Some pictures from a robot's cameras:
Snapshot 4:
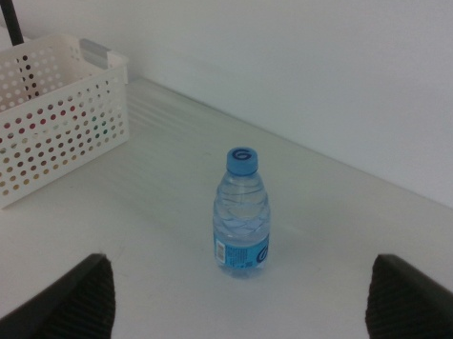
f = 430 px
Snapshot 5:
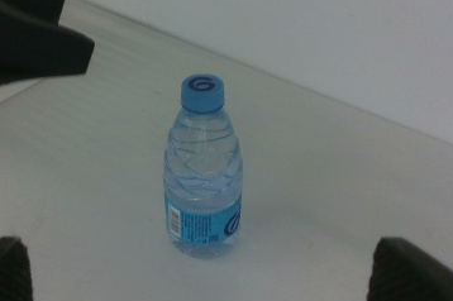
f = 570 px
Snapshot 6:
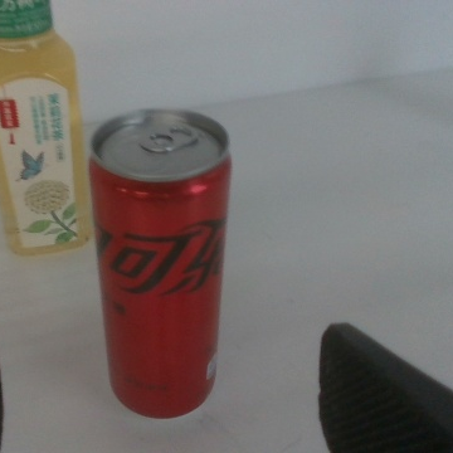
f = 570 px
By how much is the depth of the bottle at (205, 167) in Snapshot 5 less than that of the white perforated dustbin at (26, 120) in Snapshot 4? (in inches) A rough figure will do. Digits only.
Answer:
5
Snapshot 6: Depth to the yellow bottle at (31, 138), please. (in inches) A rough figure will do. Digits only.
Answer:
13
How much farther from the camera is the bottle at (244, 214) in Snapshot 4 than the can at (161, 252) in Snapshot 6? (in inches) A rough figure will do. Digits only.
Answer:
9
